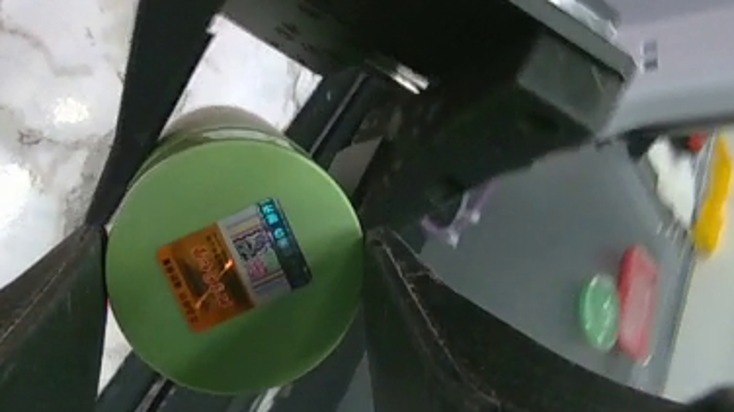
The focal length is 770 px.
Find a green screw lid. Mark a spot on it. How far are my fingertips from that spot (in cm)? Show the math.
Where the fingertips would meet: pixel (237, 242), depth: about 14.9 cm
Green screw lid: pixel (598, 307), depth: about 77.5 cm
Ahead = object depth - fingertip depth = 77.5 - 14.9 = 62.6 cm
Right of the fingertips: about 34.0 cm
Down from the fingertips: about 14.6 cm
Straight-line distance = sqrt(ahead^2 + right^2 + down^2) = sqrt(62.6^2 + 34.0^2 + 14.6^2) = 72.7 cm
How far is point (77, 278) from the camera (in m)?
0.118
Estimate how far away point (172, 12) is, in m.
0.162
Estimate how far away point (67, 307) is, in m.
0.113
